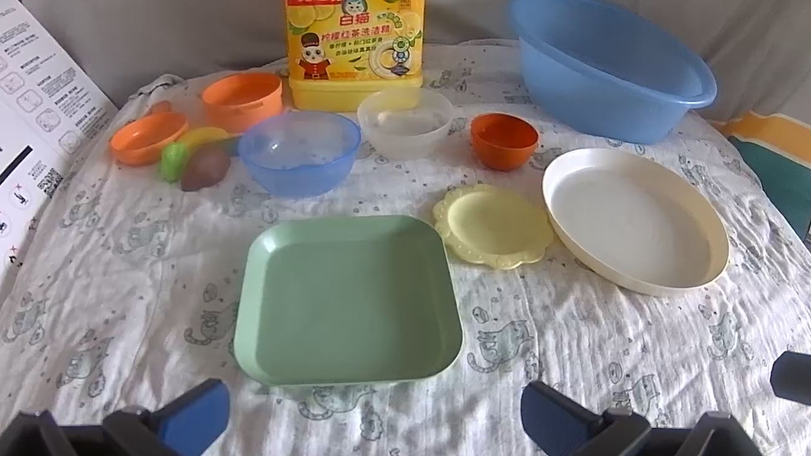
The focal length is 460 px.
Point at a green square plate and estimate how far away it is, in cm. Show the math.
Pixel: (342, 298)
Opposite edges: (240, 303), (455, 297)
Apparent size = sqrt((455 - 240)^2 + (303 - 297)^2) = 215 px
Actual size ≈ 14.4 cm
Depth = focal length * actual size / apparent size = 460 * 14.4 / 215 = 30.8 cm
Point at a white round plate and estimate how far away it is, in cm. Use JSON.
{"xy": [622, 212], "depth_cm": 37.6}
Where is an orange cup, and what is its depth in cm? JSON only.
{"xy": [496, 149], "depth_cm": 38.6}
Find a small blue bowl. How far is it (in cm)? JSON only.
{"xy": [298, 154], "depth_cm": 41.3}
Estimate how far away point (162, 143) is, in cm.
42.1
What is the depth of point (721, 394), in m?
0.25
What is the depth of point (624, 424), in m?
0.09
